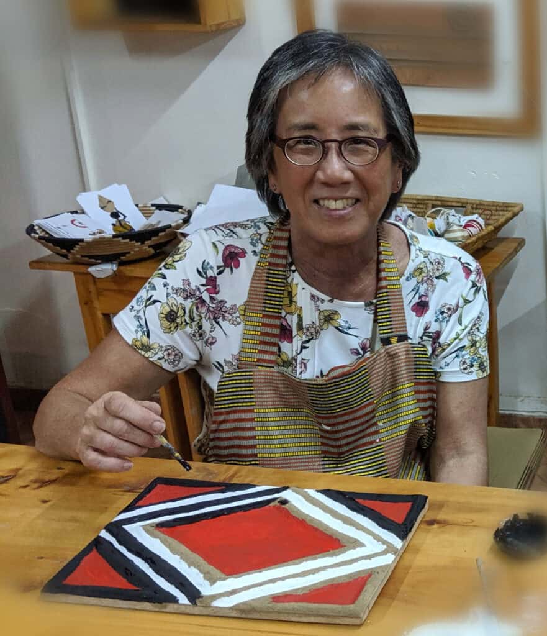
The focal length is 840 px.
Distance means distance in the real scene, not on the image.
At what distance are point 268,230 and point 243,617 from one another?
0.60 m

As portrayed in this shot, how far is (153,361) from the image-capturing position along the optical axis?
0.95 meters

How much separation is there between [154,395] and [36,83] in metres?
1.00

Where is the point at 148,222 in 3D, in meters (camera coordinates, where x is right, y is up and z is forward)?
(-0.25, 0.19, 1.69)

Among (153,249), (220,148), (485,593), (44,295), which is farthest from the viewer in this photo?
(153,249)

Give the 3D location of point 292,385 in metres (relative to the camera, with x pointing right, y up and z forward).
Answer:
(0.02, -0.07, 0.92)

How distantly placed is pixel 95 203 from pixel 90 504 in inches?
44.9

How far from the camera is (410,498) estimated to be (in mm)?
591

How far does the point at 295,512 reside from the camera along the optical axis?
22.3 inches

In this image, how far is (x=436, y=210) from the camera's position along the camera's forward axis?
1448 millimetres

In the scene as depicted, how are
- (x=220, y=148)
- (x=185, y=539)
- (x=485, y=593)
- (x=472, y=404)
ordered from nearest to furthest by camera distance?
(x=485, y=593)
(x=185, y=539)
(x=220, y=148)
(x=472, y=404)

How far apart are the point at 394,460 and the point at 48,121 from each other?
29.9 inches

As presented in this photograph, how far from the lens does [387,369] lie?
3.02 ft

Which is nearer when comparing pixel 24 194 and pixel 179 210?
pixel 24 194

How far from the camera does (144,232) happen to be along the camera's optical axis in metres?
1.58

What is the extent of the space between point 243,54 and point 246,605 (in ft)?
1.07

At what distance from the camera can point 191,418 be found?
105cm

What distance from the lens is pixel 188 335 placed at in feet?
3.18

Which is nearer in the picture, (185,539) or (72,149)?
(72,149)

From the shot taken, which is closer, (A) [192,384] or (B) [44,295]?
(B) [44,295]

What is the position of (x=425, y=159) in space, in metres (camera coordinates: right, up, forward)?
(0.12, 0.13, 0.67)

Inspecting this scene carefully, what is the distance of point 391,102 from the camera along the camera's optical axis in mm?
833

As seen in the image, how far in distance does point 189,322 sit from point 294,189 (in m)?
0.21
